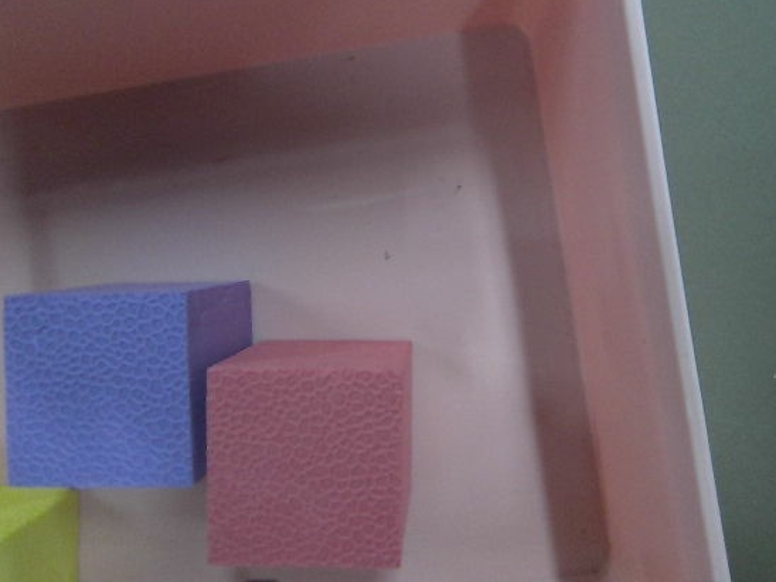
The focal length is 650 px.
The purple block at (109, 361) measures 6.1 cm across.
